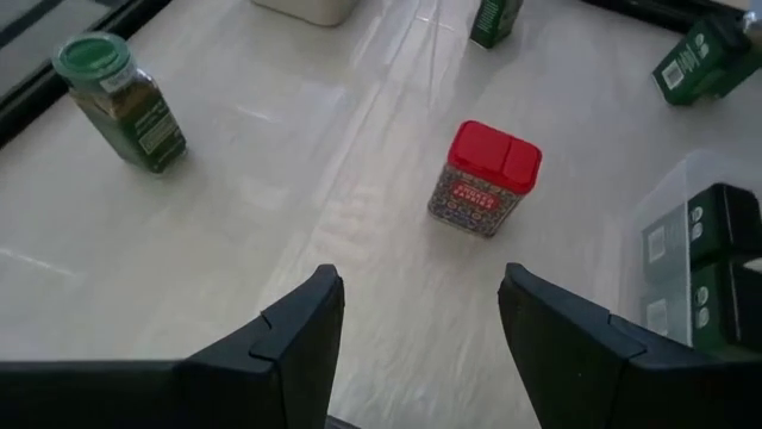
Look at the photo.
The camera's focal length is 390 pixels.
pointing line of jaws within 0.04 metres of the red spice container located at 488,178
no

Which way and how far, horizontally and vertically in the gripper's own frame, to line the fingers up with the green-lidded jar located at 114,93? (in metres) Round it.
0.20 metres left / 0.05 metres up

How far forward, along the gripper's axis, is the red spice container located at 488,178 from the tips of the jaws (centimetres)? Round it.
18 centimetres

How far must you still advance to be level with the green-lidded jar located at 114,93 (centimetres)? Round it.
19 centimetres

